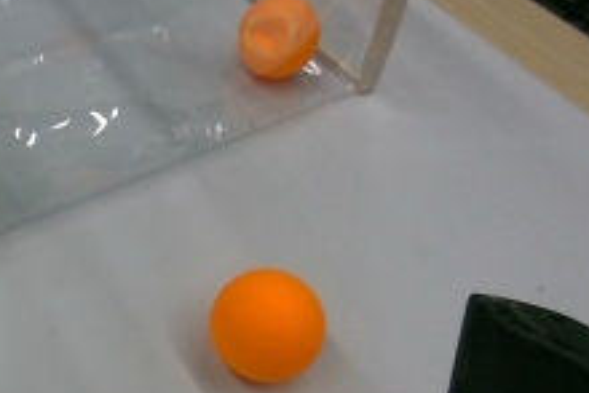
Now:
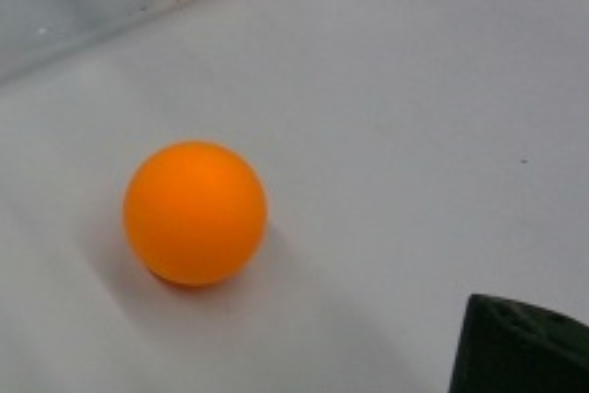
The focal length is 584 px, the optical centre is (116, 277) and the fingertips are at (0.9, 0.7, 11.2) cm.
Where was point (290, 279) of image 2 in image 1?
[343, 382]
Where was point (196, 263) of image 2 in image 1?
[267, 363]
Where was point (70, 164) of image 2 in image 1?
[162, 269]
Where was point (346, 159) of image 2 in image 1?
[389, 277]
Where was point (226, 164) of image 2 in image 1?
[293, 288]
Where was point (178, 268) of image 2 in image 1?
[252, 367]
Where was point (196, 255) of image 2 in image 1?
[267, 357]
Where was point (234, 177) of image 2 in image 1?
[300, 298]
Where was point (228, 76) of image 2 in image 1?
[292, 196]
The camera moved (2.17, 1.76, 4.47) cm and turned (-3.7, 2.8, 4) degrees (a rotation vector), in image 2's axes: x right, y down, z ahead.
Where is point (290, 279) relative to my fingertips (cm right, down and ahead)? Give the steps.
Match in image 1: (343, 382)
Lens distortion: small
Without the rotation = (343, 382) rotated by (3.7, -2.8, -4) degrees = (314, 327)
Disparity in y = 327 - 279 = 48 px
Pixels from centre = 327 - 277 = 50 px
Depth = (focal length * move down - pixels from centre * move ahead) / disparity = (584 * 1.76 - 50 * 4.47) / 48 = (1027.84 - 223.5) / 48 = 804.34 / 48 = 16.8 cm
Right of the camera = (x - centre x) * depth / focal length = (290 - 116) * 16.8 / 584 = 5.0 cm
Down from the camera = (y - centre y) * depth / focal length = (279 - 277) * 16.8 / 584 = 0.1 cm
From the fingertips = (right, down, depth) - fingertips = (5.0, 0.1, 16.8) - (0.9, 0.7, 11.2) = (4.1, -0.6, 5.6) cm
Between the fingers? no
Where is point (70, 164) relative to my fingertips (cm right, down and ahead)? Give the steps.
Match in image 1: (162, 269)
Lens distortion: small
Without the rotation = (162, 269) rotated by (3.7, -2.8, -4) degrees = (131, 229)
Disparity in y = 229 - 164 = 65 px
Pixels from centre = 229 - 277 = -48 px
Depth = (focal length * move down - pixels from centre * move ahead) / disparity = (584 * 1.76 - (-48) * 4.47) / 65 = (1027.84 - (-214.56)) / 65 = 1242.4 / 65 = 19.1 cm
Right of the camera = (x - centre x) * depth / focal length = (70 - 116) * 19.1 / 584 = -1.5 cm
Down from the camera = (y - centre y) * depth / focal length = (164 - 277) * 19.1 / 584 = -3.7 cm
From the fingertips = (right, down, depth) - fingertips = (-1.5, -3.7, 19.1) - (0.9, 0.7, 11.2) = (-2.4, -4.4, 7.9) cm
Between the fingers? no
